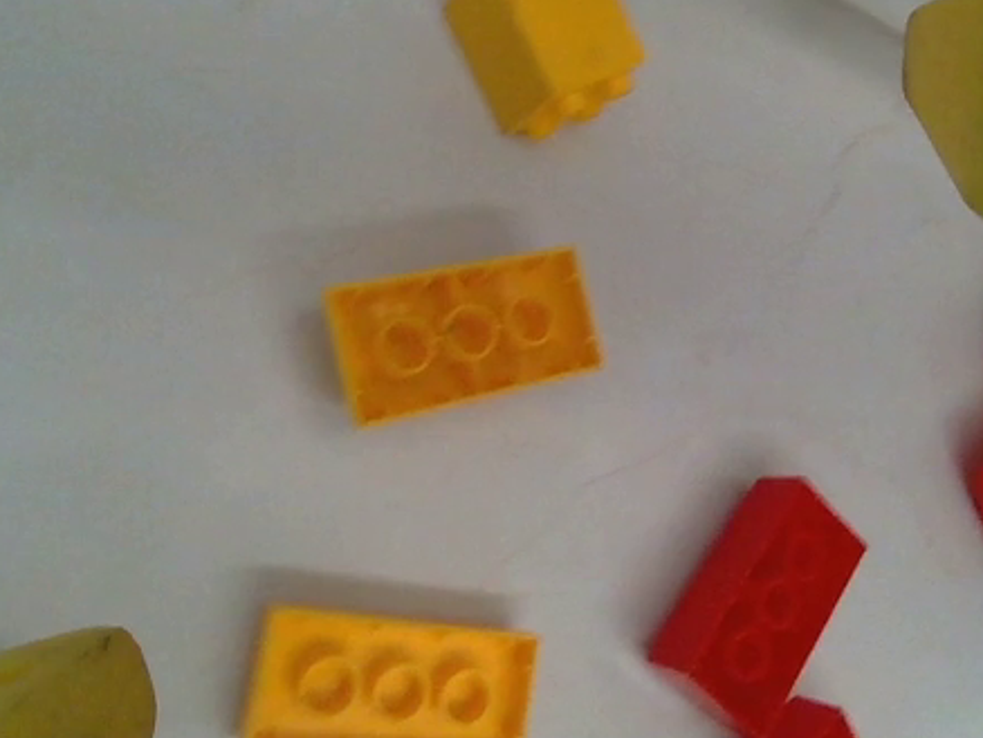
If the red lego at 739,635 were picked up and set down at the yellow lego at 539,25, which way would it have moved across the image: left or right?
left
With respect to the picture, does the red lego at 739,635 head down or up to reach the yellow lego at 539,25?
up
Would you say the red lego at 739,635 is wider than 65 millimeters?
No.
